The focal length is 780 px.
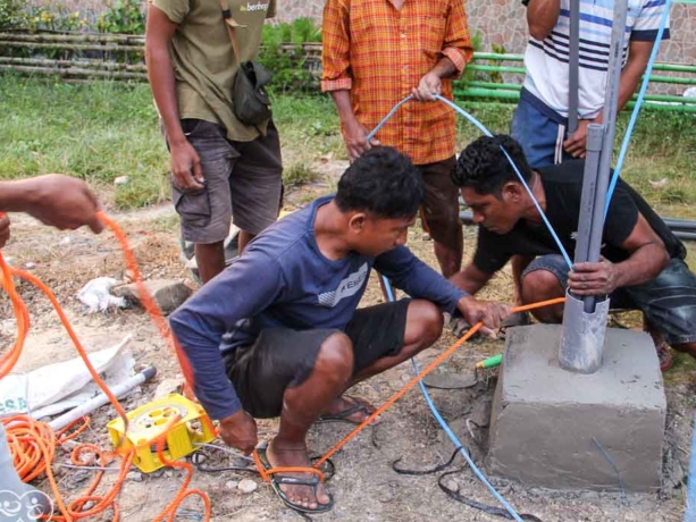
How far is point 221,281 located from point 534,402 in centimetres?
109

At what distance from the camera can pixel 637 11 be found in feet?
10.5

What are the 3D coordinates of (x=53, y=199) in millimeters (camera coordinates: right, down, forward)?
(-642, -135, 1696)

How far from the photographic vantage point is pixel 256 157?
356cm

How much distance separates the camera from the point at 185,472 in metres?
2.79

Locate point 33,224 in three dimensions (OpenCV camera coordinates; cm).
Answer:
(-213, -25, 525)

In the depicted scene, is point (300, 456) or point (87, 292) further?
point (87, 292)

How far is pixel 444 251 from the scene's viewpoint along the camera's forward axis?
3.89 metres

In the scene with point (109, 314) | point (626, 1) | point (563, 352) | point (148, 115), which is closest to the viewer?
point (626, 1)

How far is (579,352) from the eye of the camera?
2.61 meters

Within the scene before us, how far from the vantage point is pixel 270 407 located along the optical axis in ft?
8.78

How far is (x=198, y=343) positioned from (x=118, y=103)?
19.1 ft

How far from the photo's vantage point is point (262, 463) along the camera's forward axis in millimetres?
2833

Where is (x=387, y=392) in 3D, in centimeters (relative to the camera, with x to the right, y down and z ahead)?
(17, 55, 328)

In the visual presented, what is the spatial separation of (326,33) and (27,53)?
20.8 feet

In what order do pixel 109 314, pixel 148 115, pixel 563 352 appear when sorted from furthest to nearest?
pixel 148 115, pixel 109 314, pixel 563 352

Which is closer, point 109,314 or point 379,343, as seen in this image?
point 379,343

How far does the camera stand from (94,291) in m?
4.07

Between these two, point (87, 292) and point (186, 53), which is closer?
point (186, 53)

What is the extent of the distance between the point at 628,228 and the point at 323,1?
6309 millimetres

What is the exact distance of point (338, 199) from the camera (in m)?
2.51

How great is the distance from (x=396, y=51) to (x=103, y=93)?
5.09 metres

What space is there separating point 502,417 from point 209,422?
1.06 metres
